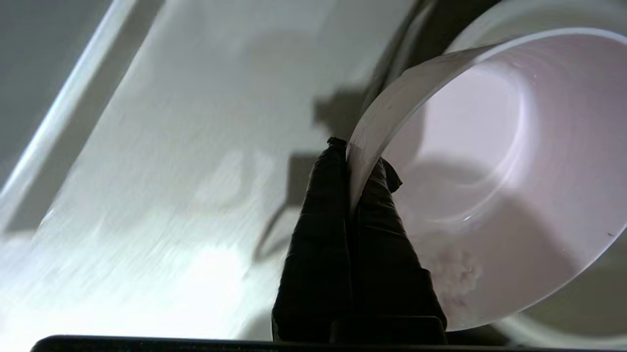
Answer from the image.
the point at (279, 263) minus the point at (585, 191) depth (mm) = 150
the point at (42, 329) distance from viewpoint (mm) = 279
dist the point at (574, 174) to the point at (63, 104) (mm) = 339
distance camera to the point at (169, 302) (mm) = 294
